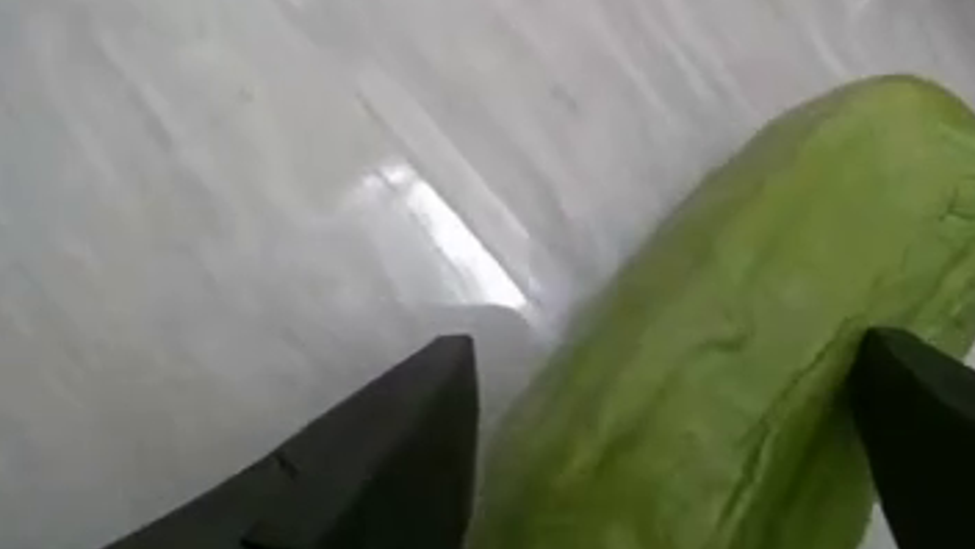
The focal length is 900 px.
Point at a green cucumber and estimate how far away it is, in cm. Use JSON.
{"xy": [768, 417], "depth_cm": 10.4}
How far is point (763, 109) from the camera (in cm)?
15.6
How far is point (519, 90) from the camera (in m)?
0.152
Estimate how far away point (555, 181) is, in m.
0.151
